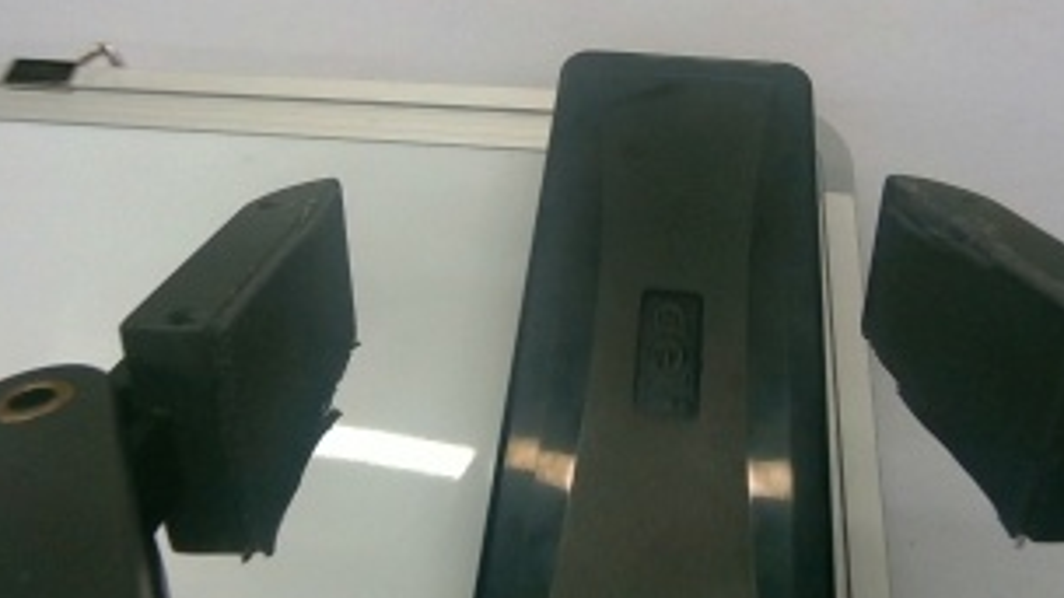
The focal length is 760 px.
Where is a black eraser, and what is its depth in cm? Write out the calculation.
Position in the image: (673, 340)
Opposite edges: (516, 353), (824, 350)
Apparent size = √((824 - 516)² + (353 - 350)²) = 308 px
Real size ≈ 4.9 cm
Depth = focal length × real size / apparent size = 760 × 4.9 / 308 = 12.1 cm
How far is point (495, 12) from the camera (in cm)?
21.6
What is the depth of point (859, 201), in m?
0.179
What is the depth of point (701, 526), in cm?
10.9
